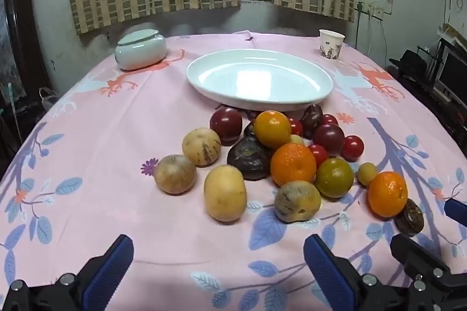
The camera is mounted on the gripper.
Prompt: Can I get the width of the yellow fruit at <224, 189>?
Response: 3.4 cm

Prompt: Estimate the true distance between the yellow fruit at <224, 189> and the white dish at <245, 79>.
Response: 27.5 cm

Prompt: Who's closer to the camera, the yellow fruit at <224, 189> or the white dish at <245, 79>?
Response: The yellow fruit

Prompt: How far into the scene is the paper cup, counting from the camera?
Response: 39.7 cm

